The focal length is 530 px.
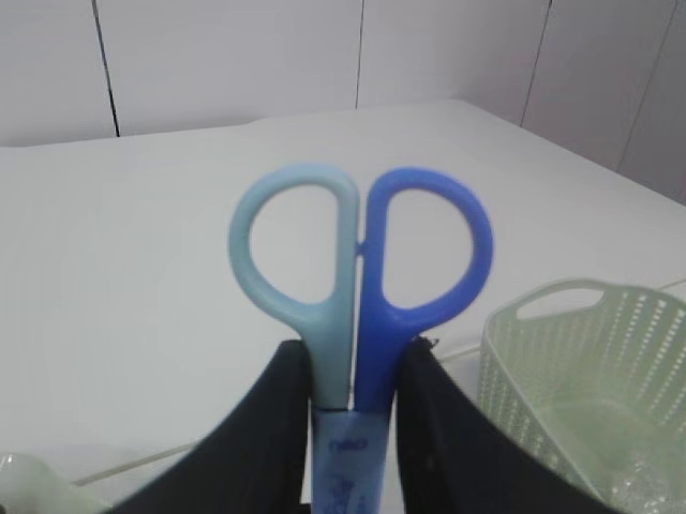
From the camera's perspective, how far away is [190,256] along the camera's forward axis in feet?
1.695

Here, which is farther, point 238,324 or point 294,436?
point 238,324

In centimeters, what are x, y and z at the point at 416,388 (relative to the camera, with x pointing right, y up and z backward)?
(1.3, -2.7, -9.5)

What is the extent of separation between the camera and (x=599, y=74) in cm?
113.1

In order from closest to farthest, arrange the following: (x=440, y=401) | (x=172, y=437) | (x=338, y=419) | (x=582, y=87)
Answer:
1. (x=440, y=401)
2. (x=338, y=419)
3. (x=172, y=437)
4. (x=582, y=87)

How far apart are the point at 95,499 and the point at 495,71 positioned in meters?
0.982

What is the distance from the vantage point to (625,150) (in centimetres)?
129.4

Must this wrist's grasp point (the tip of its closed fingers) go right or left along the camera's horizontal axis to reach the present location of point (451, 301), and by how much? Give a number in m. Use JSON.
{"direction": "right", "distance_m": 0.021}

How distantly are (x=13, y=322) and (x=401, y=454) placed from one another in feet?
1.382

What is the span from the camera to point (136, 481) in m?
0.315

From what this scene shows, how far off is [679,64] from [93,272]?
121.7 cm

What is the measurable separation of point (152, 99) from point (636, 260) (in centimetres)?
68.0

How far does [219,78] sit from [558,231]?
0.546 metres

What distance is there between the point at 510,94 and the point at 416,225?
60.4cm

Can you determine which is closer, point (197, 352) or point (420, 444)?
point (420, 444)

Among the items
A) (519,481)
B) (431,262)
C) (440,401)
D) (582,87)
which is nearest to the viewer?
(519,481)

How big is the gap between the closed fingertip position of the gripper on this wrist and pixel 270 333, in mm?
316

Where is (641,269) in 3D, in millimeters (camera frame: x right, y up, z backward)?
(300, -30, -537)

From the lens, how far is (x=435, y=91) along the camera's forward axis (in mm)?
990

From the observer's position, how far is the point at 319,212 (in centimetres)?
60.3

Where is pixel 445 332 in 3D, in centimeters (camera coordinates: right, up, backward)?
(8.4, -7.7, -43.9)

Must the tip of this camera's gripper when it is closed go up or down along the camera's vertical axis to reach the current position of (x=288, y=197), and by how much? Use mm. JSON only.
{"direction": "up", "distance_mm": 83}

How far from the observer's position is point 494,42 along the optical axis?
98.8cm

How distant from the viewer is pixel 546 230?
0.594 meters

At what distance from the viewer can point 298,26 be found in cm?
82.9

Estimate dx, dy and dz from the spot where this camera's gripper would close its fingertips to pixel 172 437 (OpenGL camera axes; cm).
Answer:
(-11.3, -9.5, -22.1)

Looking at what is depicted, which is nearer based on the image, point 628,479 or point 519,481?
point 519,481
